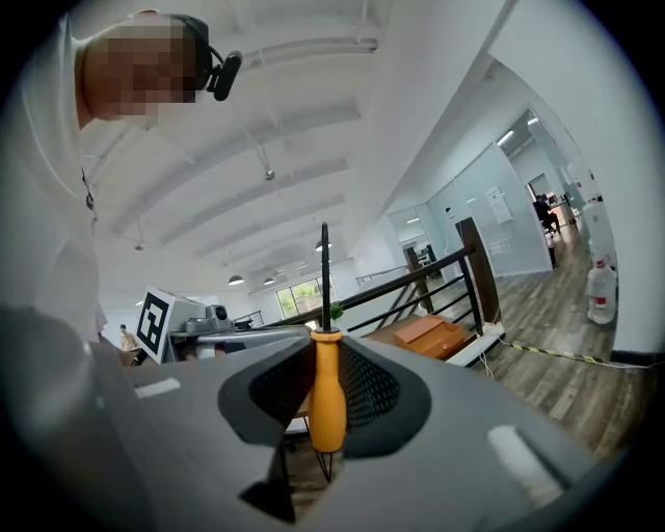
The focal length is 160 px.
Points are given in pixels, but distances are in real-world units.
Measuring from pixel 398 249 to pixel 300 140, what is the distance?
3.41 m

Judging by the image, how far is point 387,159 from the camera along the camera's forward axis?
2.19m

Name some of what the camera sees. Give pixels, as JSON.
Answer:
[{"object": "thin dark shaft", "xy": [324, 273]}]

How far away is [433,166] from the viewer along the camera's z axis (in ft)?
11.17

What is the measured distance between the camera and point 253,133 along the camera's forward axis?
205.7cm

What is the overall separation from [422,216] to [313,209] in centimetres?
345.9

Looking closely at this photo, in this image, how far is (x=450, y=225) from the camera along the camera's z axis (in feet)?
12.10

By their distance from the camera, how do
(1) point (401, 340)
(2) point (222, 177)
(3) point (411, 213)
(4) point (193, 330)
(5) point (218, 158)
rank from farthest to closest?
(3) point (411, 213) > (2) point (222, 177) > (5) point (218, 158) > (1) point (401, 340) > (4) point (193, 330)

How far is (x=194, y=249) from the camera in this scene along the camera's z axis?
4.48 metres

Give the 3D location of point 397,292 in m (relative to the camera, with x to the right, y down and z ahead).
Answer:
(1.282, 0.577, 2.762)

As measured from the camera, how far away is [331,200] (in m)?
5.08

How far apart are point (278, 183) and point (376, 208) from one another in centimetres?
243.1

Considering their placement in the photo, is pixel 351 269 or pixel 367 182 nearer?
pixel 367 182

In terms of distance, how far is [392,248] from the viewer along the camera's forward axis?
3938 mm

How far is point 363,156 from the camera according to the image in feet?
9.53

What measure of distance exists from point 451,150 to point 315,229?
5171mm

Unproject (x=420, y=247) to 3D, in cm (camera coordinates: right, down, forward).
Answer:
(316.0, -47.1, 496.6)
